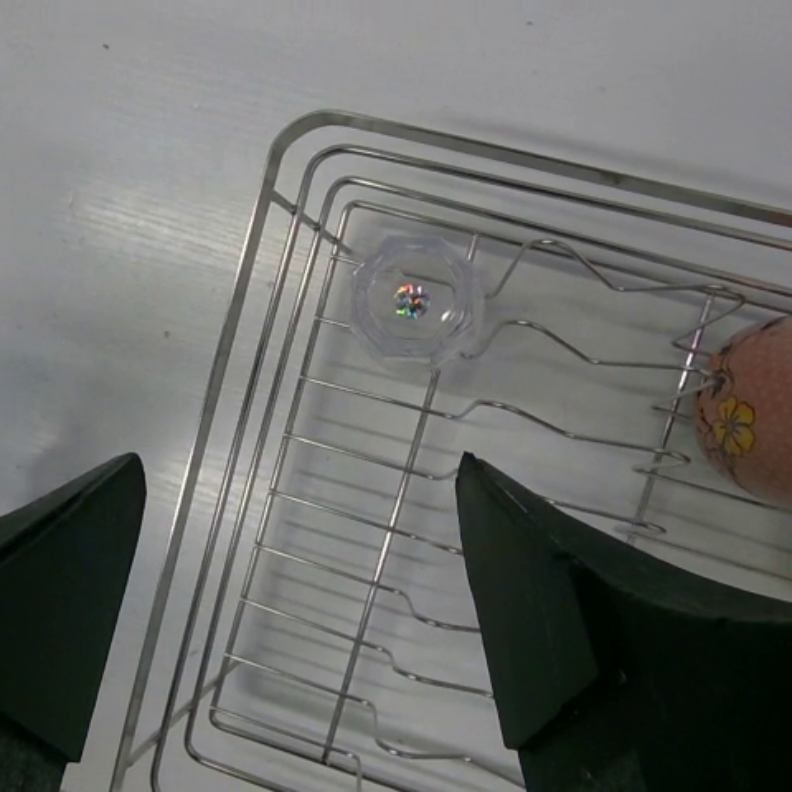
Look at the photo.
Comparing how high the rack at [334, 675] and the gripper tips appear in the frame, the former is lower.
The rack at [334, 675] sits 10in from the gripper's fingertips.
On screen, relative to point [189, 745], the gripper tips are higher.
